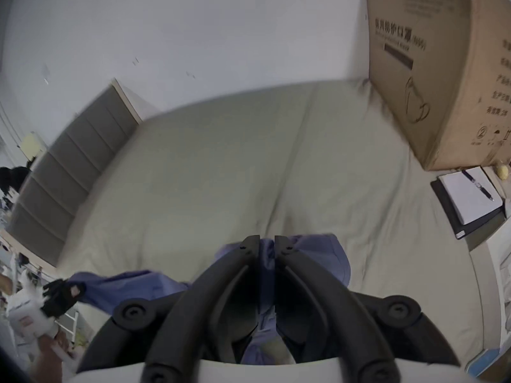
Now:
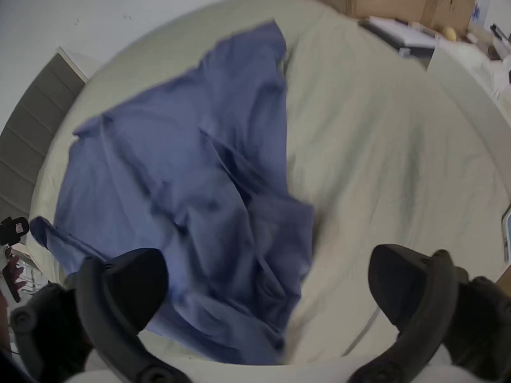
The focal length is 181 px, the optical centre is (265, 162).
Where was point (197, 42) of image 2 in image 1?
[280, 180]
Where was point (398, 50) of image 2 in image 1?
[456, 233]
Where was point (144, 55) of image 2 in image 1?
[214, 154]
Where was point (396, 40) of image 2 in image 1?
[458, 216]
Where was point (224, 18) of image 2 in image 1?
[303, 140]
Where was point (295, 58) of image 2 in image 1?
[376, 254]
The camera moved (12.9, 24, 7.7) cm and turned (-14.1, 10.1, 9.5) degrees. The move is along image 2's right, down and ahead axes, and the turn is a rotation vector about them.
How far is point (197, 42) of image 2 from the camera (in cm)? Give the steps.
Match in image 1: (280, 180)
Lens distortion: too large to triangulate
Estimated depth ≈ 38.1 cm
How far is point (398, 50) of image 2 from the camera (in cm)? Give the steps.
Match in image 1: (456, 233)
Lens distortion: too large to triangulate
Estimated depth ≈ 24.7 cm
